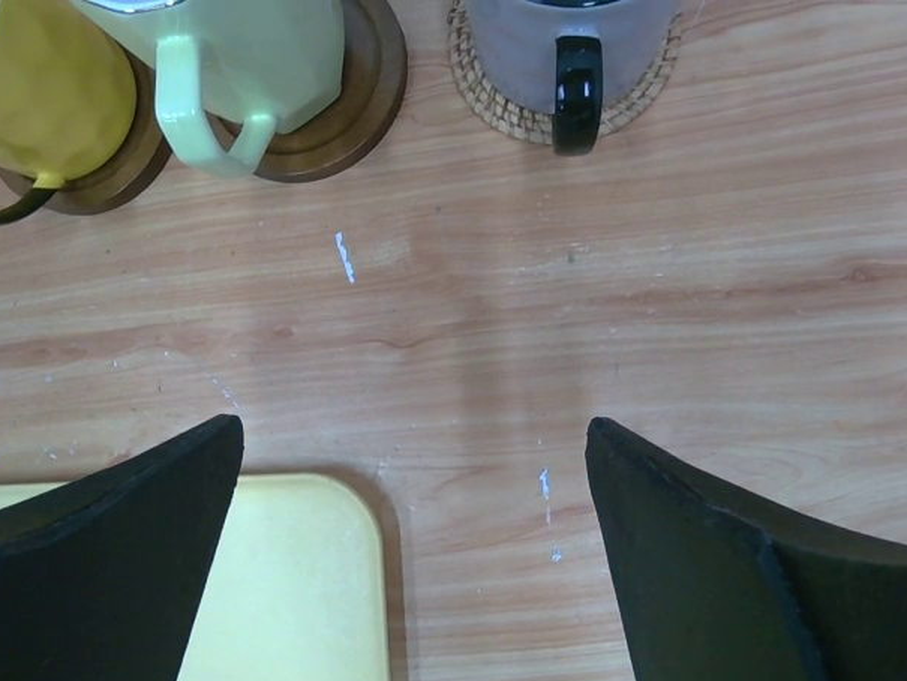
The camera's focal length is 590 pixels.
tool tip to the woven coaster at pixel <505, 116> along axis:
18.0 cm.
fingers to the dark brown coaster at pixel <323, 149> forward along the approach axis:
17.4 cm.
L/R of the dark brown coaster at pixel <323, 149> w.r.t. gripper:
Left.
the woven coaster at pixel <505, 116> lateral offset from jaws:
3.9 cm to the right.
